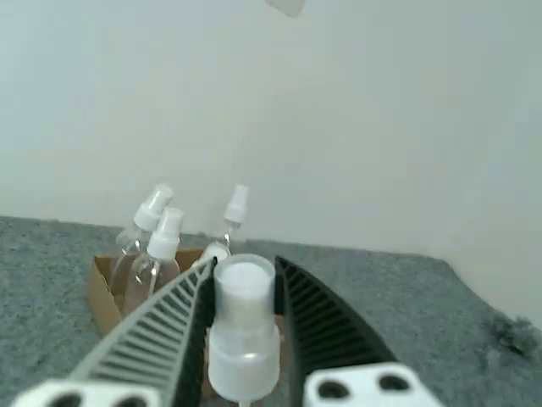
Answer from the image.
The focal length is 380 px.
Query: Need depth of the point at (332,336) from the camera. I need it in millimeters.
Result: 90mm
Query: Need depth of the point at (401,288) from the camera. I need it in millimeters.
Result: 654mm
Query: Need depth of the point at (269,23) from the camera. I need it in millimeters.
Result: 482mm
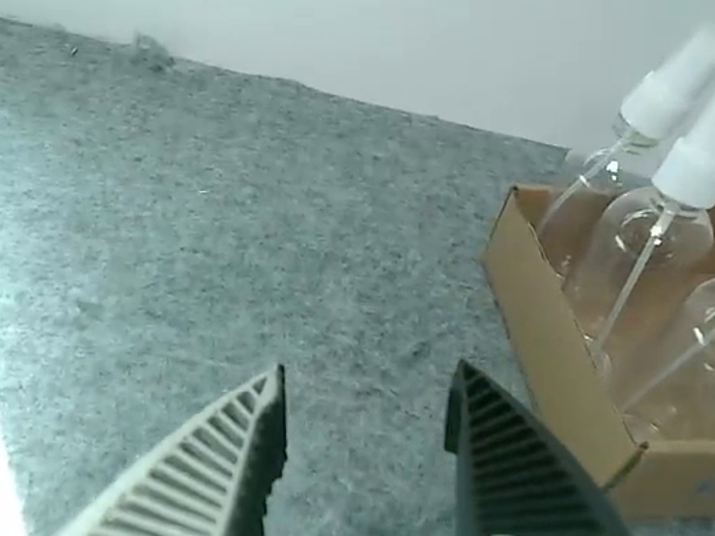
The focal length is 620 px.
Query: Need depth of the point at (470,208) from the camera. I need it in millimeters.
Result: 392mm
Query: Need depth of the point at (22,28) from the camera. I need it in millimeters.
Result: 474mm
Query: Need depth of the point at (580,226) from the camera. I need it in millimeters.
Result: 289mm
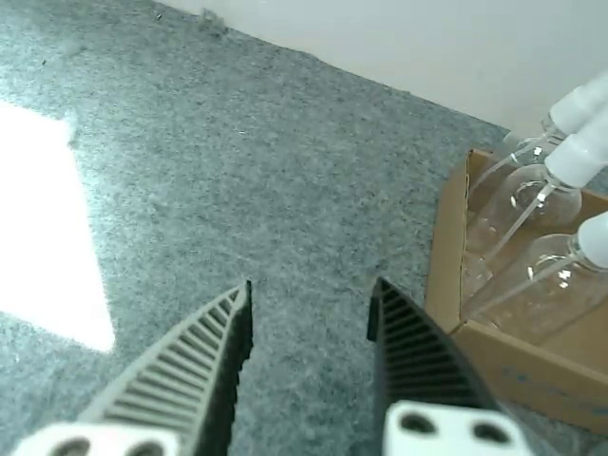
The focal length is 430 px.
Query: Need depth of the point at (293,89) from the camera. I need it in millimeters.
Result: 415mm
Query: Need depth of the point at (282,317) from the camera. I need it in millimeters.
Result: 255mm
Query: Need depth of the point at (18,263) from the camera. I need it in millimeters.
Result: 244mm
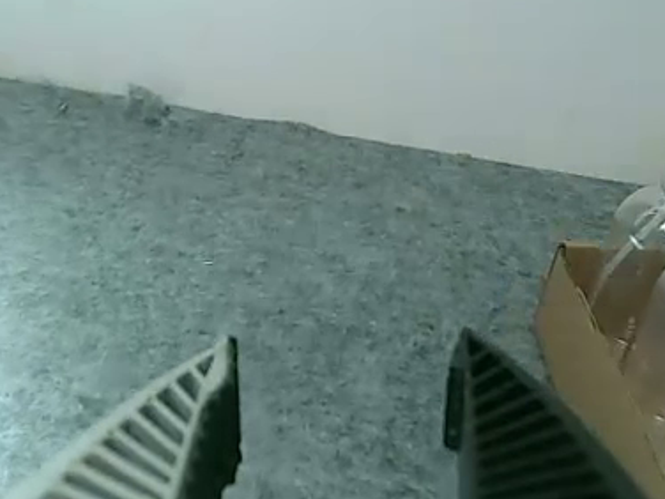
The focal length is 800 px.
Query: Need depth of the point at (572,105) from the camera. I need it in millimeters.
Result: 494mm
Query: Need depth of the point at (34,124) from the camera. I need it in millimeters.
Result: 489mm
Query: Need depth of the point at (52,195) from the camera. I need it in millimeters.
Result: 434mm
